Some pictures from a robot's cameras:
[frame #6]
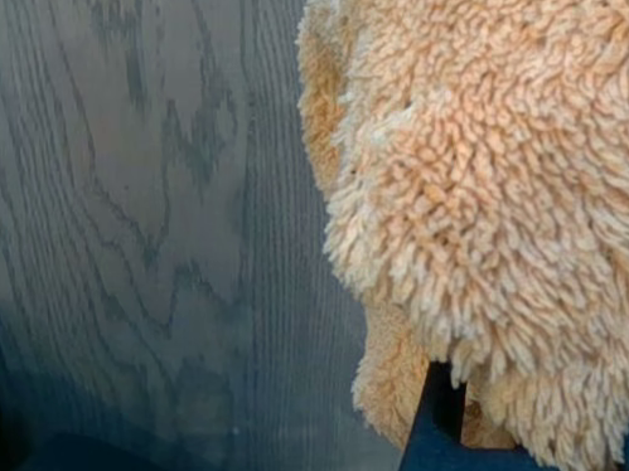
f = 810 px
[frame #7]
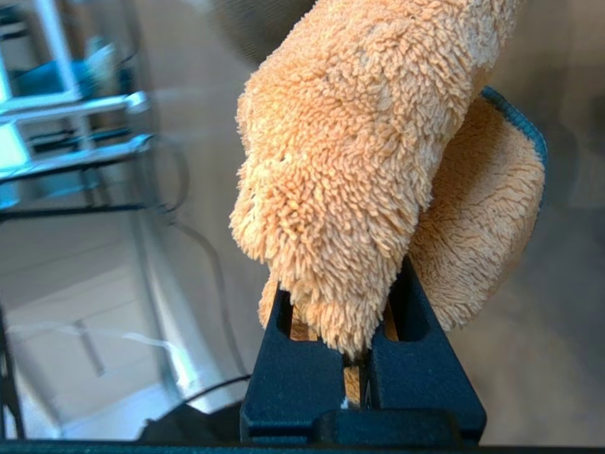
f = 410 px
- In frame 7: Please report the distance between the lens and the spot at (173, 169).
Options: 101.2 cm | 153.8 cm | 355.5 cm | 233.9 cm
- 101.2 cm
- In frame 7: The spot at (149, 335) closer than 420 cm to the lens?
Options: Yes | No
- Yes
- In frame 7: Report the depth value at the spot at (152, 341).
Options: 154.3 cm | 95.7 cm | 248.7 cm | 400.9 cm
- 248.7 cm
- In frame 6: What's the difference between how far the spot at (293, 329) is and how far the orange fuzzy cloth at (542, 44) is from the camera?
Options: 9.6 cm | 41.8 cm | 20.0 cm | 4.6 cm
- 41.8 cm
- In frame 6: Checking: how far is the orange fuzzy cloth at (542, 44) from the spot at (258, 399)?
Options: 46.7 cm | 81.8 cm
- 46.7 cm
